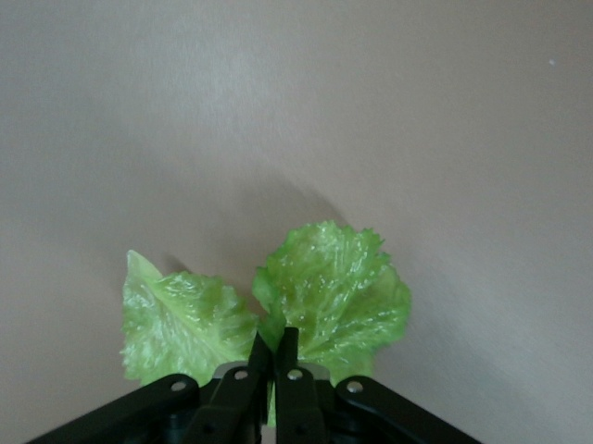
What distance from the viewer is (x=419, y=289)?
21.0 centimetres

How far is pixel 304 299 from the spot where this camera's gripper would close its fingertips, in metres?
0.035

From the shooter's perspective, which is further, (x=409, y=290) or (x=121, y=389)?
(x=121, y=389)

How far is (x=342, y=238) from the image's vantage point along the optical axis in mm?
190

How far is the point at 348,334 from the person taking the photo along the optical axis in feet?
0.607

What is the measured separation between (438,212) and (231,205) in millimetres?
119

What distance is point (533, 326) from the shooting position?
0.212 metres

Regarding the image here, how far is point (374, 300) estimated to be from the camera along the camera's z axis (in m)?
0.189

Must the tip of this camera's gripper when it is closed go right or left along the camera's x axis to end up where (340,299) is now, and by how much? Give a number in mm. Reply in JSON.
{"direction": "right", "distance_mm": 31}

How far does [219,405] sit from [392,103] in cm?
17.4

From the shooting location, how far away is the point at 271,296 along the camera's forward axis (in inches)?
7.25

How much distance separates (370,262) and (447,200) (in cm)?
6.0

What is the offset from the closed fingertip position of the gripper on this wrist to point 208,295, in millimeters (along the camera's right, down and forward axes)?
(-41, -23, 36)

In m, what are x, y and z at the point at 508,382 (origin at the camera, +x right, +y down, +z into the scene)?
(0.126, 0.095, 0.215)

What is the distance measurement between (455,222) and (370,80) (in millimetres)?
94

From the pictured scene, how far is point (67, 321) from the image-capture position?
0.212 meters

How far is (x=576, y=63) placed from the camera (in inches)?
7.82

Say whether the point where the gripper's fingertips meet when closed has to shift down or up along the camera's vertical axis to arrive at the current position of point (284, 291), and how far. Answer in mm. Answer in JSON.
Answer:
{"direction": "up", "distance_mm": 28}

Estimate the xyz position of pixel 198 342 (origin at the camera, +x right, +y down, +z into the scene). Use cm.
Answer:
(-5.5, 6.3, 19.4)

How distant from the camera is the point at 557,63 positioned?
199mm

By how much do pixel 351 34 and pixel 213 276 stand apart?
157 mm

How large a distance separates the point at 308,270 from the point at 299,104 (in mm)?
93

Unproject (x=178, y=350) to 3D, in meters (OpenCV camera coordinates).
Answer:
(-0.066, 0.068, 0.195)
